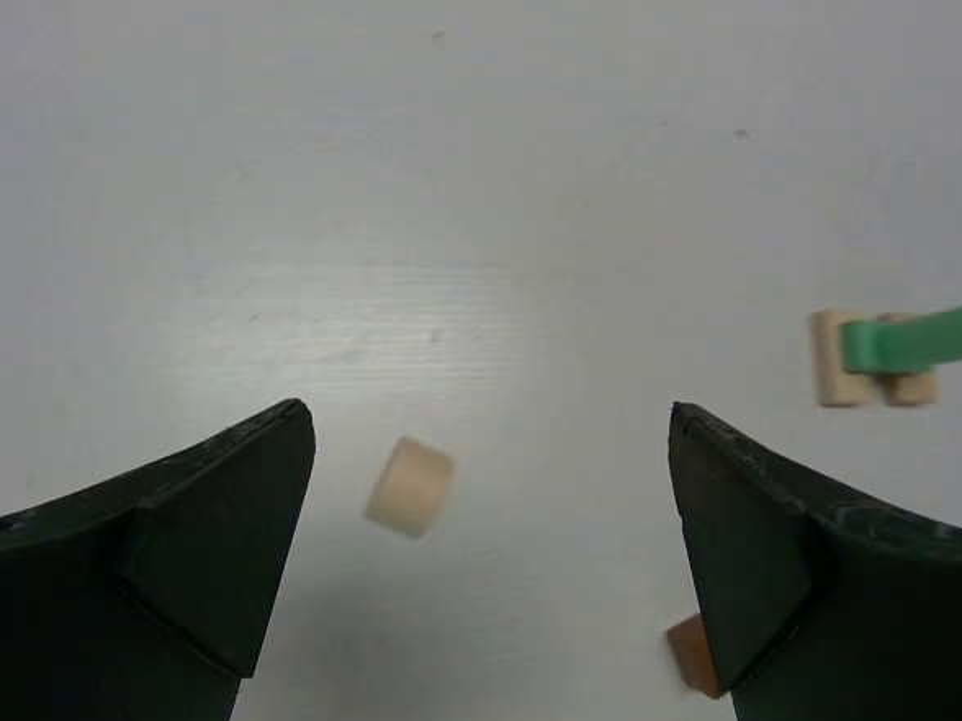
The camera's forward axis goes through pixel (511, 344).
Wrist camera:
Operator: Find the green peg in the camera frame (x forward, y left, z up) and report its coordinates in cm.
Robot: 36.8, -23.2, -0.1
